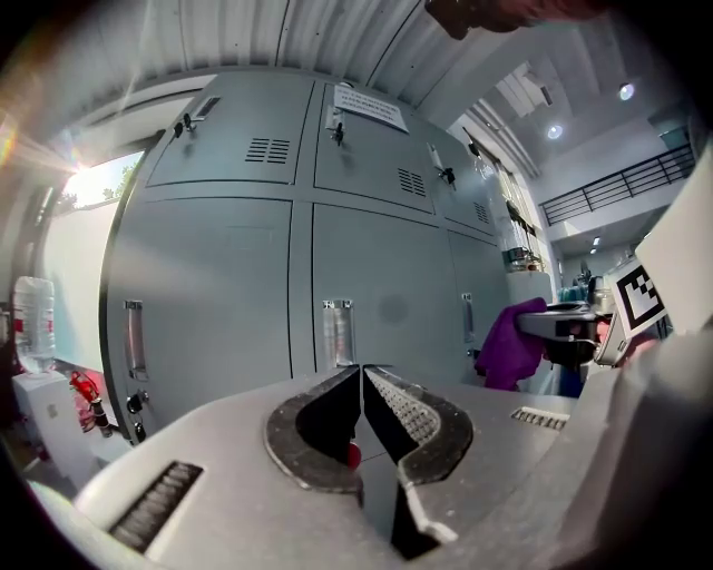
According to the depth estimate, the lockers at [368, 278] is 25.1 centimetres from the camera.
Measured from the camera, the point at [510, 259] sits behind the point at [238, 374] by 42.0 centimetres.
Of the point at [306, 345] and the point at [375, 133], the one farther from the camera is the point at [375, 133].
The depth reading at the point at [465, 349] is 31.4 centimetres.
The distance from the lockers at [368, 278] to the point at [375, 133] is 35.9 centimetres.
